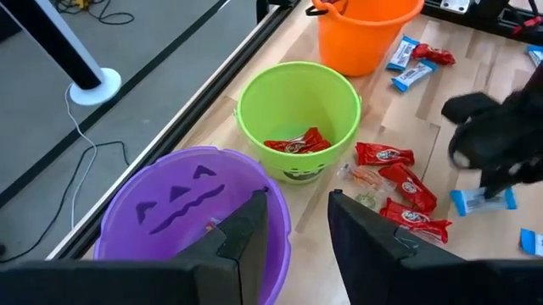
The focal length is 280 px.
Question: The orange bucket at (361, 24) - right of the hand or not?
Answer: Yes

Question: The purple bucket at (212, 174) - right of the hand or not?
Answer: No

Question: Give the horizontal offset in the image from the fingertips to the red-wrapped candy at (410, 219).
Answer: Best guess: 16.8 cm right.

Question: depth of the purple bucket at (212, 174)
Answer: The camera is 32.1 cm from the purple bucket at (212, 174).

Question: Where's the red wrapper at (396, 173) relative to the claw, left or right?
Answer: Right, no doubt.

